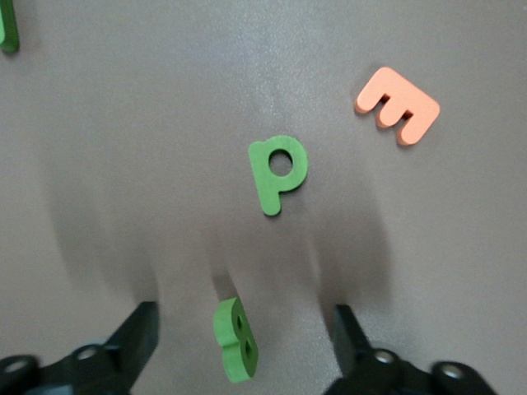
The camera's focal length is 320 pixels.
Checking alignment with the orange letter at column 405, row 100: does the arm go left or right?
right
How far does the green letter at column 272, row 184 sit to either side of the jaws? I need it in inches.
right: 0.5 inches
distance from camera to the green letter at column 272, row 184? I need it in inches.
5.4 inches
